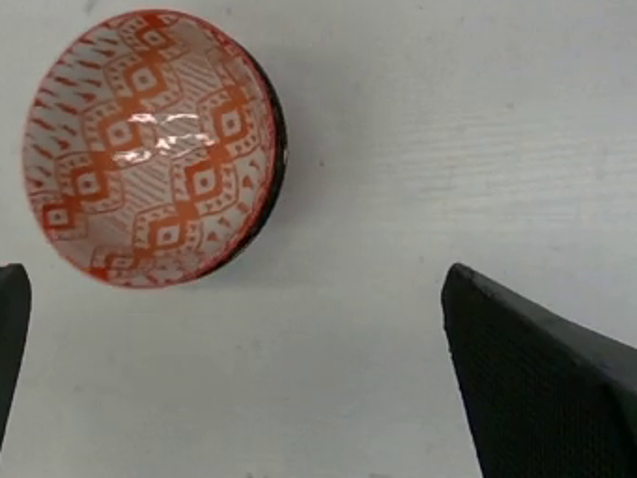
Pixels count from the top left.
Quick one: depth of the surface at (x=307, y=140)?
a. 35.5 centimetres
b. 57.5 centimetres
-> a
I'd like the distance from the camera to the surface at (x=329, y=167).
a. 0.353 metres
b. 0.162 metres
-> a
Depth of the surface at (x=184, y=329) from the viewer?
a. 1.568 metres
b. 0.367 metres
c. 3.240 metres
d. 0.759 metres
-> b
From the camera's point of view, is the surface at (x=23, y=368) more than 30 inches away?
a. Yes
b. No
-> b
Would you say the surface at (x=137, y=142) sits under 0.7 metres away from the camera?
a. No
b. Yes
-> b
